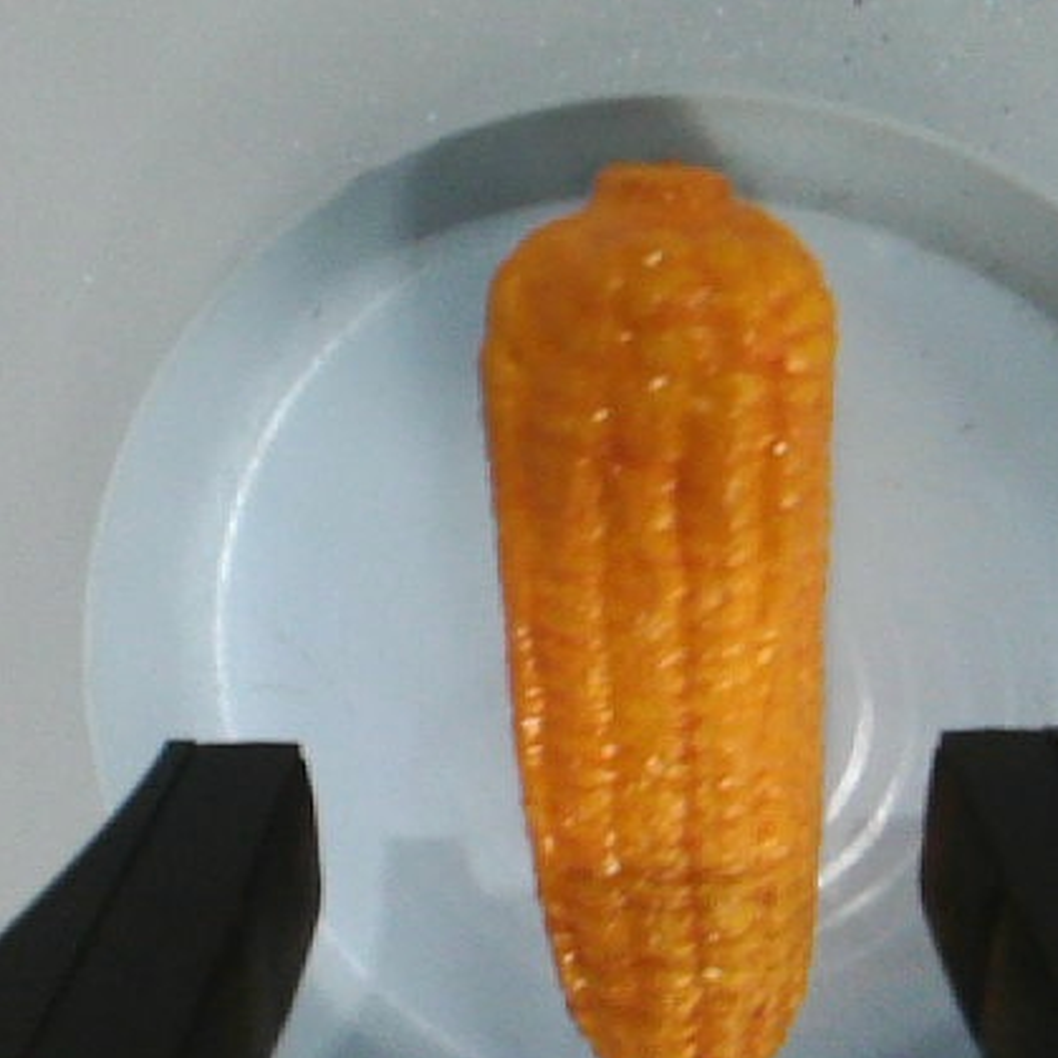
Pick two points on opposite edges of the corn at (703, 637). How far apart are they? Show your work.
Real span ~ 4.1 cm
Opposite edges: (505, 632), (821, 641)
Span in the image = sqrt((821 - 505)**2 + (641 - 632)**2) = 316 px
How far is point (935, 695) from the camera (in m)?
0.189
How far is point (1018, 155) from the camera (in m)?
0.174
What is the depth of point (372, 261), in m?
0.190
